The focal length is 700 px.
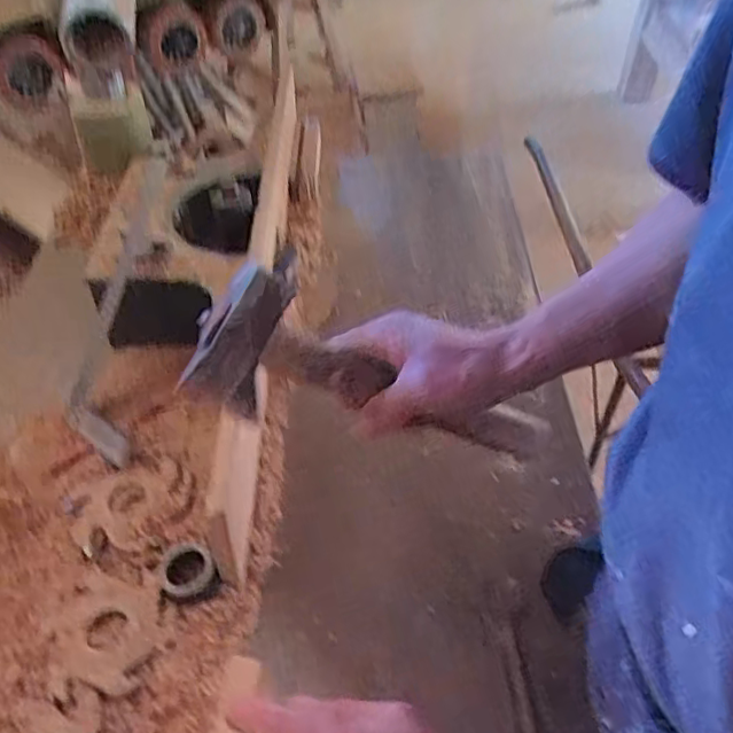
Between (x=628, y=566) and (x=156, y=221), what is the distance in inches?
23.97

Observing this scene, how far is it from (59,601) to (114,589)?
0.157 feet

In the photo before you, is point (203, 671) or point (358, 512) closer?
point (203, 671)

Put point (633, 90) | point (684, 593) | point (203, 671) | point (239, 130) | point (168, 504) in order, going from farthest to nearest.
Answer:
1. point (633, 90)
2. point (239, 130)
3. point (168, 504)
4. point (203, 671)
5. point (684, 593)

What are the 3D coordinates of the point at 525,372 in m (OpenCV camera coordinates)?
(0.109, 0.004, 0.483)

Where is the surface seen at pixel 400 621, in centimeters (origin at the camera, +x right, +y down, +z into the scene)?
(3.0, 22.0, 60.7)

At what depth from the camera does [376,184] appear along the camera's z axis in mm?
1178

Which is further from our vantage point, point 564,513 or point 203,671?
point 564,513

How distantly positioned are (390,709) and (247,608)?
9.64 inches

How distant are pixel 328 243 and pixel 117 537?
46.0 centimetres

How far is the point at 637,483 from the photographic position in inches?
14.43

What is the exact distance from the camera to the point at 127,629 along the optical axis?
581mm

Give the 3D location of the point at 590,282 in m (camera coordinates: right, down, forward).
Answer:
(0.150, -0.056, 0.477)

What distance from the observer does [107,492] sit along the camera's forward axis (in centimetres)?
66.4

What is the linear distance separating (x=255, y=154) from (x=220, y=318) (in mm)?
654

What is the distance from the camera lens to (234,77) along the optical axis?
2.394m

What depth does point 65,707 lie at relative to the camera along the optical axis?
1.759ft

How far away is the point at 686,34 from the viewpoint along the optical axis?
2.169 metres

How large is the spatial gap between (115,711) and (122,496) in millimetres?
195

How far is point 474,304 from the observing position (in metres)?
0.865

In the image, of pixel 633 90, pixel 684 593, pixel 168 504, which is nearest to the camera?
pixel 684 593

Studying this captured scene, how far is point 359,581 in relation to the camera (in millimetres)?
633

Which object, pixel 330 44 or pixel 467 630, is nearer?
pixel 467 630
